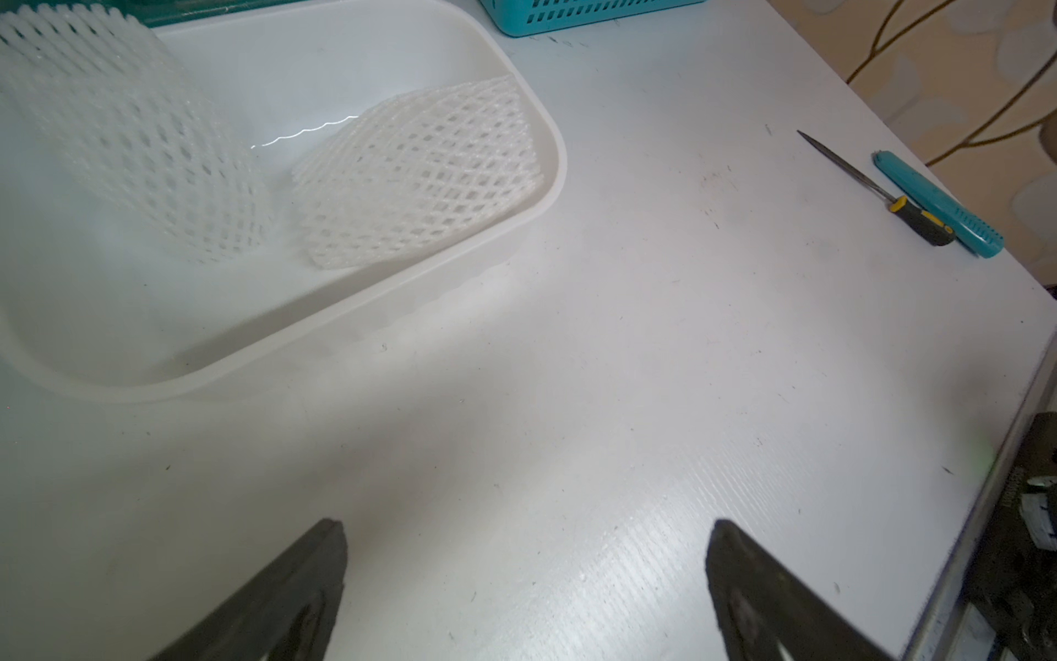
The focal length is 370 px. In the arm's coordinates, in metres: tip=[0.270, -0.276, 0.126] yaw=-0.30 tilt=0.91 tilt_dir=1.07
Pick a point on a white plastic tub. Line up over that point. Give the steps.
White plastic tub: at (123, 324)
Going straight down, the gripper lands at: (475, 520)
Error right in the picture ≈ -0.182 m
Error up in the picture ≈ 0.085 m
Picture right, in the arm's axes = (cos(yaw), sin(yaw)) = (cos(-0.30), sin(-0.30)) = (0.955, -0.296)
Picture up, in the arm's axes = (-sin(yaw), cos(yaw)) = (0.296, 0.955)
Move = error right · picture right + error up · picture up = -0.182 · (0.955, -0.296) + 0.085 · (0.296, 0.955) = (-0.149, 0.135) m
New position = tip + move = (0.270, -0.276) + (-0.149, 0.135) = (0.121, -0.141) m
Distance to move = √((-0.149)² + 0.135²) = 0.201 m
Lined up already (within 0.02 m)? 0.201 ≥ 0.02, so no
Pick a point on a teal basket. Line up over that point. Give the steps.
Teal basket: at (537, 21)
Going straight down, the gripper lands at: (475, 520)
Error right in the picture ≈ 0.029 m
Error up in the picture ≈ 0.360 m
Picture right, in the arm's axes = (cos(yaw), sin(yaw)) = (cos(-0.30), sin(-0.30)) = (0.955, -0.296)
Picture up, in the arm's axes = (-sin(yaw), cos(yaw)) = (0.296, 0.955)
Move = error right · picture right + error up · picture up = 0.029 · (0.955, -0.296) + 0.360 · (0.296, 0.955) = (0.134, 0.335) m
New position = tip + move = (0.270, -0.276) + (0.134, 0.335) = (0.404, 0.059) m
Distance to move = √(0.134² + 0.335²) = 0.361 m
Lined up already (within 0.02 m)? 0.361 ≥ 0.02, so no
